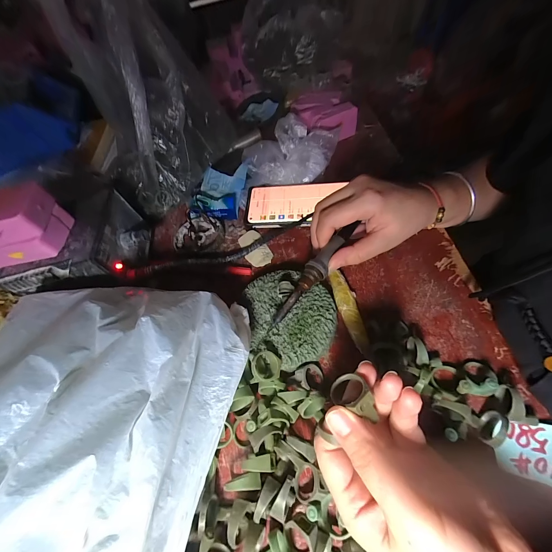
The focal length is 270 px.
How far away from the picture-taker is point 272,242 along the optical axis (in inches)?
13.70

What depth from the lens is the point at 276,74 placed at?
1.594 feet

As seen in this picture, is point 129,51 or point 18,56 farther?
point 18,56

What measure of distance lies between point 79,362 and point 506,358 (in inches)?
13.50

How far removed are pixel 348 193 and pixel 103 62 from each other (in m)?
0.287

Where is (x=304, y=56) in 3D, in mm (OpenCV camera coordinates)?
(51, -386, 470)

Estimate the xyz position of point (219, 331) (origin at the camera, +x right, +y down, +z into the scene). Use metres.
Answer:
(-0.045, 0.044, 0.214)

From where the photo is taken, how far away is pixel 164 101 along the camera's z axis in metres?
0.320

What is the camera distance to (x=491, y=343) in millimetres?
248

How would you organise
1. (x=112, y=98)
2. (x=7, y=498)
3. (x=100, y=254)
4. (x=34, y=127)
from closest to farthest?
(x=7, y=498), (x=100, y=254), (x=112, y=98), (x=34, y=127)

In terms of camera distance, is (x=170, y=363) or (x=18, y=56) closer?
(x=170, y=363)

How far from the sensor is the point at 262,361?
0.244 meters

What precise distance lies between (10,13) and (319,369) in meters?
0.807

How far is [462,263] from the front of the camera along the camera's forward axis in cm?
29.7

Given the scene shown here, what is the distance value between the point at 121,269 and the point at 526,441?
395 mm

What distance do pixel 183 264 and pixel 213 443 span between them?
19.2 cm

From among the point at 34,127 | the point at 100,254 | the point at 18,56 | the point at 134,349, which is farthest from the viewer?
the point at 18,56

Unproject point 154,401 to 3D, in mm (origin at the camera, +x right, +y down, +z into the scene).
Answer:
(-75, 77, 164)

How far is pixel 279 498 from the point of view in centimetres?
19.0

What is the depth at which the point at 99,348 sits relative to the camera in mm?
181

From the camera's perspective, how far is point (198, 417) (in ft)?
0.594

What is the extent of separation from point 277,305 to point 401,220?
0.146m
